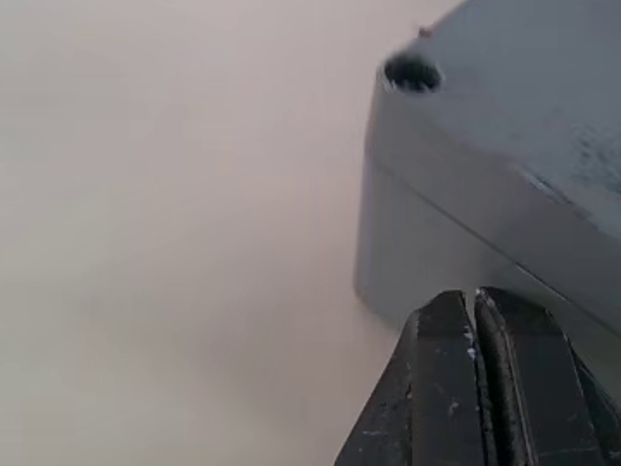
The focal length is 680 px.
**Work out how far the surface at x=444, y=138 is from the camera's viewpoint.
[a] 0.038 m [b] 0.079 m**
b

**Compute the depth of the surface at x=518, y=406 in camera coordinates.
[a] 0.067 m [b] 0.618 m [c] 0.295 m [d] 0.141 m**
a

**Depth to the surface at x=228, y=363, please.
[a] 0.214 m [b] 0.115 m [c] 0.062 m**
b

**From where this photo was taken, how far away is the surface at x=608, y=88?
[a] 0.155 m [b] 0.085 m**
b

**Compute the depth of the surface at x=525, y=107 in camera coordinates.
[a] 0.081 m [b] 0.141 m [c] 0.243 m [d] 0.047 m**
a

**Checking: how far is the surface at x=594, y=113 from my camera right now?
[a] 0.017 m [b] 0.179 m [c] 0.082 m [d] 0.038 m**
c

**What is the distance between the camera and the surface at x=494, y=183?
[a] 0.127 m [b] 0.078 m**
b

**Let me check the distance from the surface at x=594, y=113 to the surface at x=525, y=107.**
0.009 m

